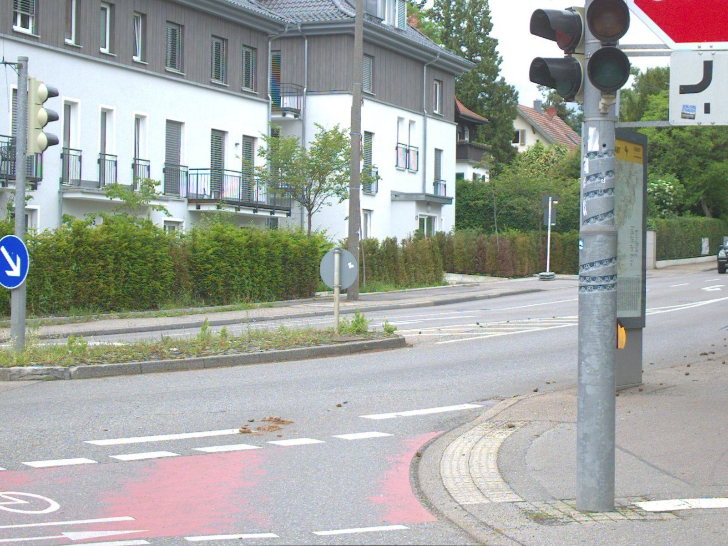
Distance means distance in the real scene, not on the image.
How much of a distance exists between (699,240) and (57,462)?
230 feet

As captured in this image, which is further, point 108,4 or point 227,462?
point 108,4

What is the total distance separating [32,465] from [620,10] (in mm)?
4973

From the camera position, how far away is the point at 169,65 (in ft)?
155

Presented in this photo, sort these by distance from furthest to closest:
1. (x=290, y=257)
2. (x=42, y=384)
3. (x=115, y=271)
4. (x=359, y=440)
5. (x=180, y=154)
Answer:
(x=180, y=154)
(x=290, y=257)
(x=115, y=271)
(x=42, y=384)
(x=359, y=440)

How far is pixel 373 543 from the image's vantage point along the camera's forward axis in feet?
26.9

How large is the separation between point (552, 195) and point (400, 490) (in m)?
55.8

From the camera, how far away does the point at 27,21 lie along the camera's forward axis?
40710 mm

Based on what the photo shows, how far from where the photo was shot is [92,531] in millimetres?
8324

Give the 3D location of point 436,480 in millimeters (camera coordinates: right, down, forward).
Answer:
(484, 1382, 10445)

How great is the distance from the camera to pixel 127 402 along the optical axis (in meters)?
14.7

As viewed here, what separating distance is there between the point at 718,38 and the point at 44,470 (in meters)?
5.16

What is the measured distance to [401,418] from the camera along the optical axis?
13819 millimetres

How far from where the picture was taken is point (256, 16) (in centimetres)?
5127

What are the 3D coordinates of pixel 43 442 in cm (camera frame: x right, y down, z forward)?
(-243, 127, 1183)

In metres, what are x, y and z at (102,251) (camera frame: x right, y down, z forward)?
(-5.53, -0.45, 32.91)

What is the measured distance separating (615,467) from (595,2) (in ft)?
11.9

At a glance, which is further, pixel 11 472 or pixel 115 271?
pixel 115 271

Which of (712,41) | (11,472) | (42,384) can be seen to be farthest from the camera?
(42,384)

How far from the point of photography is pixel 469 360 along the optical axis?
66.0ft

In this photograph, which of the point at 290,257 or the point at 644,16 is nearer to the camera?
the point at 644,16

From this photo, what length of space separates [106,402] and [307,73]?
46.0 metres

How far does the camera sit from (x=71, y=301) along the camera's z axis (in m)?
32.2
